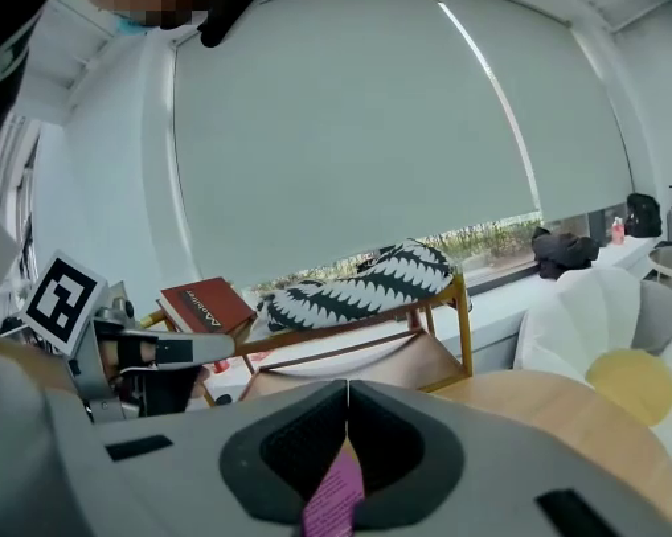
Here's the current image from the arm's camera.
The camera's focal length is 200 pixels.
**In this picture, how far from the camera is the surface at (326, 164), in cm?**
Its depth is about 80.2 cm.

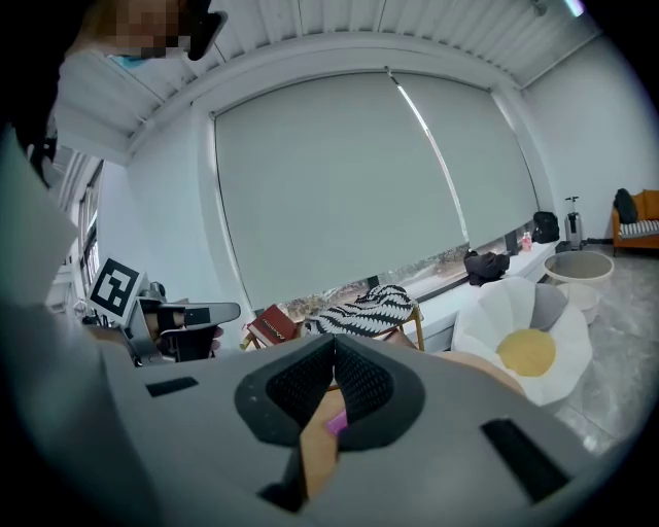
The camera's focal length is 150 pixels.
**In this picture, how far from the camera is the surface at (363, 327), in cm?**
Its depth is about 50.9 cm.

